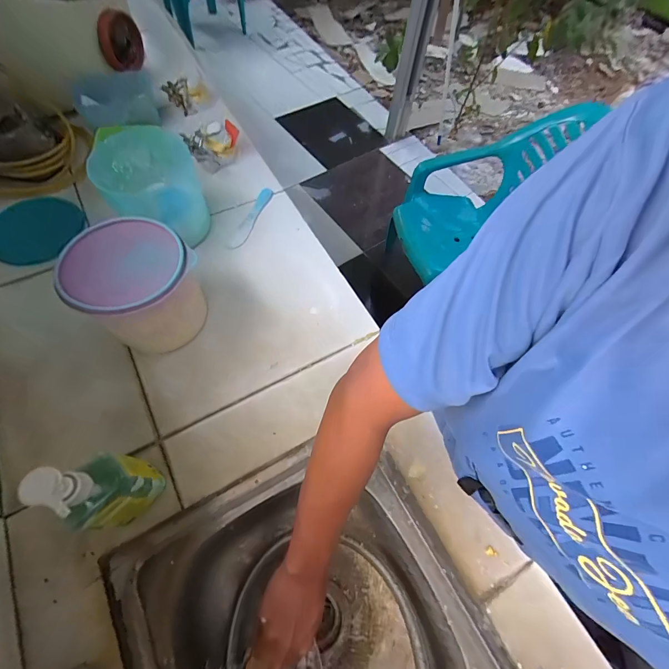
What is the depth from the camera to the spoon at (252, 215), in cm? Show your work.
Edge pixels: (270, 188), (233, 249)
Actual size across the view: about 14.7 cm
Size in the image = sqrt((270 - 233)^2 + (249 - 188)^2) = 71 px
Focal length: about 340 px
Distance = focal length * actual size / size in the image = 340 * 14.7 / 71 = 70.4 cm
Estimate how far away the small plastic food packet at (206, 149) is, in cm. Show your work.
Edge pixels: (192, 155), (238, 129)
Actual size across the view: about 11.8 cm
Size in the image = sqrt((238 - 192)^2 + (155 - 129)^2) = 53 px
Distance = focal length * actual size / size in the image = 340 * 11.8 / 53 = 75.7 cm
